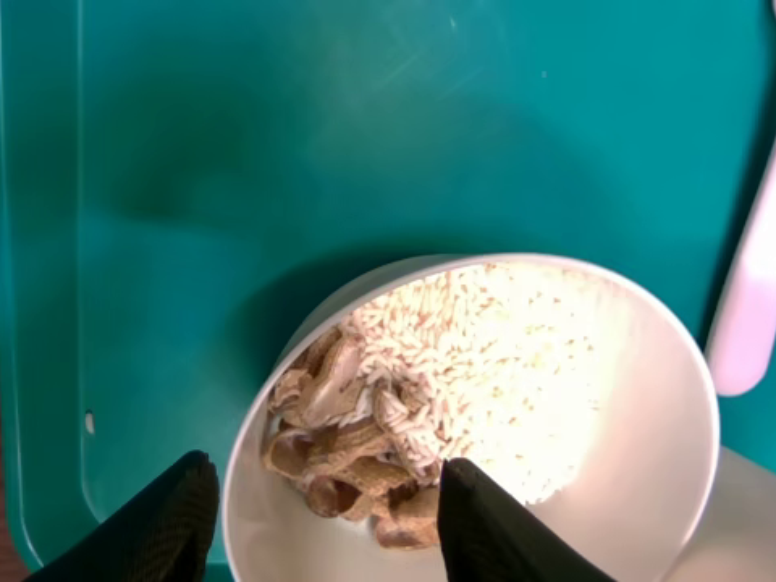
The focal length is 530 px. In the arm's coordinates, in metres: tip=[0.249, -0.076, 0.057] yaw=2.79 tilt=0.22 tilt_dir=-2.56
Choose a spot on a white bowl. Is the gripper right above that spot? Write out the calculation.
White bowl: at (624, 514)
Where the gripper would land: (305, 383)
Offset right in the image ≈ 0.087 m
Offset up in the image ≈ -0.039 m
Image right, in the arm's axes = (cos(yaw), sin(yaw)) = (cos(2.79), sin(2.79)) = (-0.939, 0.344)
Image up, in the arm's axes = (-sin(yaw), cos(yaw)) = (-0.344, -0.939)
Move = offset right × image right + offset up × image up = 0.087 × (-0.939, 0.344) + (-0.039) × (-0.344, -0.939) = (-0.068, 0.067) m
Target = tip + move = (0.249, -0.076) + (-0.068, 0.067) = (0.181, -0.009) m
Length of the move = √((-0.068)² + 0.067²) = 0.095 m
Lined up (within 0.02 m)? 0.095 ≥ 0.02, so no
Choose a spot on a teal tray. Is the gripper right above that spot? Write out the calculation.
Teal tray: at (248, 147)
Where the gripper would land: (305, 383)
Offset right in the image ≈ -0.013 m
Offset up in the image ≈ 0.057 m
Image right, in the arm's axes = (cos(yaw), sin(yaw)) = (cos(2.79), sin(2.79)) = (-0.939, 0.344)
Image up, in the arm's axes = (-sin(yaw), cos(yaw)) = (-0.344, -0.939)
Move = offset right × image right + offset up × image up = -0.013 × (-0.939, 0.344) + 0.057 × (-0.344, -0.939) = (-0.007, -0.058) m
Target = tip + move = (0.249, -0.076) + (-0.007, -0.058) = (0.242, -0.134) m
Length of the move = √((-0.007)² + (-0.058)²) = 0.058 m
Lined up (within 0.02 m)? 0.058 ≥ 0.02, so no
